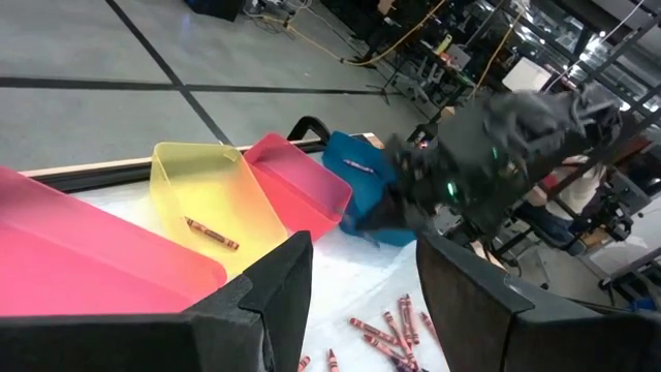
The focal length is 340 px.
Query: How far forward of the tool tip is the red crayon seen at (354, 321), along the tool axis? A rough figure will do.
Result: 31 centimeters
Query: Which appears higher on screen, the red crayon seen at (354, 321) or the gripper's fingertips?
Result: the gripper's fingertips
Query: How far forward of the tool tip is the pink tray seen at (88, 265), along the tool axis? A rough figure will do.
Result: 21 centimeters
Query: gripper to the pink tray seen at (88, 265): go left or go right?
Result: left
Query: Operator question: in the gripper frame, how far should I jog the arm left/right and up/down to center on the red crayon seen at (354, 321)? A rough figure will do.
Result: right: 2 centimeters, down: 31 centimeters
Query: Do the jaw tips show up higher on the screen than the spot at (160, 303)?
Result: yes
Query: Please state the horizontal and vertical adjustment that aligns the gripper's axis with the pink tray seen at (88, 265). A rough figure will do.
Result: left: 28 centimeters, down: 14 centimeters
